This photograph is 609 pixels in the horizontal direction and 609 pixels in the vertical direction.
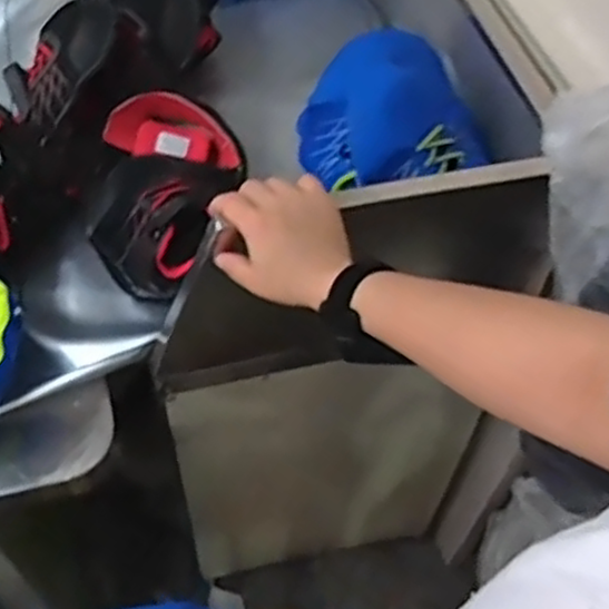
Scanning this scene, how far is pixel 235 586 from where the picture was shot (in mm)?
1365

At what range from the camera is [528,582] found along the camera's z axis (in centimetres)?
29.3

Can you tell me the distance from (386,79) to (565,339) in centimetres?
44.7

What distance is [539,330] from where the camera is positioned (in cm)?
46.7

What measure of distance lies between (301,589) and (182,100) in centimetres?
88.5

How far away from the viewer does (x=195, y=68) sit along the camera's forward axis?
1.06 m

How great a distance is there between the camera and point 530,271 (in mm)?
891

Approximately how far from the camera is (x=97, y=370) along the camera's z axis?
2.483 ft

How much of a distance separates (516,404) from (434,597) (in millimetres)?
996

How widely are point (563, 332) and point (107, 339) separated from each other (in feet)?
1.52

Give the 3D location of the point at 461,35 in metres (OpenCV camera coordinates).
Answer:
(0.159, -0.281, 0.864)

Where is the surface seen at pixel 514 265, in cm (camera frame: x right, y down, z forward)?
(22.3, -4.0, 89.4)

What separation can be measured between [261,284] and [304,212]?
0.215 ft

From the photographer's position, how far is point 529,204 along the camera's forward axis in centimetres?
83.5

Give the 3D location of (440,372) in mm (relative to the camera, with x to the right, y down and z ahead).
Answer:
(85, 45, 523)

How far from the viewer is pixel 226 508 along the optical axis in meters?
1.08

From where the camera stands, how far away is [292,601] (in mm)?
1355
